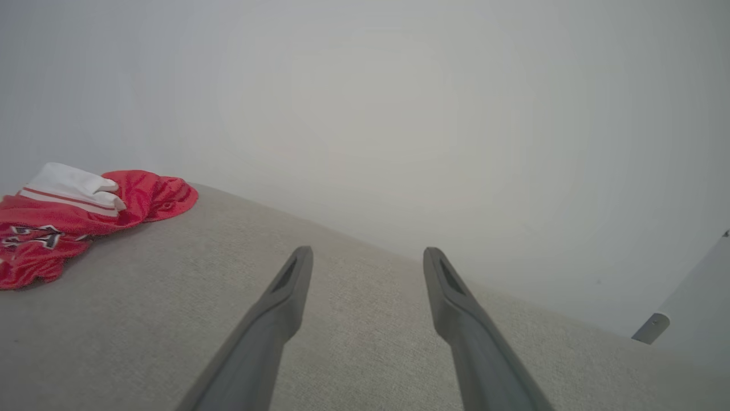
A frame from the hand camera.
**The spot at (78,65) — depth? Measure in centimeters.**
69.9 cm

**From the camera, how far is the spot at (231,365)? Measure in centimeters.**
6.1 cm

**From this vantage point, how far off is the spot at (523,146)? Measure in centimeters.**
42.8 cm

